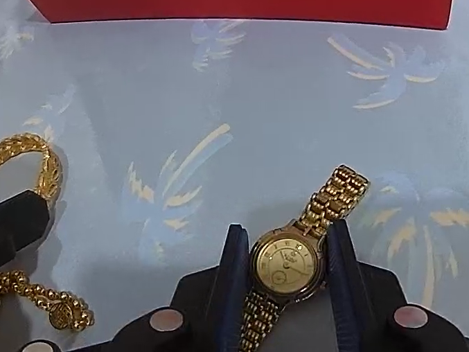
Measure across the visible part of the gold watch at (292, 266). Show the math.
Real size: about 2.2 cm
Edges: (261, 236), (317, 290)
Size in the image = sqrt((317 - 261)^2 + (290 - 236)^2) = 78 px
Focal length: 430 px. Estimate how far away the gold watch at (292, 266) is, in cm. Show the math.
Depth = focal length * real size / size in the image = 430 * 2.2 / 78 = 12.1 cm
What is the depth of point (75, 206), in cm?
14.9
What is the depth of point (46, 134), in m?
0.177
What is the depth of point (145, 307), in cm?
12.2
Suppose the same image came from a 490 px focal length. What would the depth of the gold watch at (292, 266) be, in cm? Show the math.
Depth = focal length * real size / size in the image = 490 * 2.2 / 78 = 13.8 cm
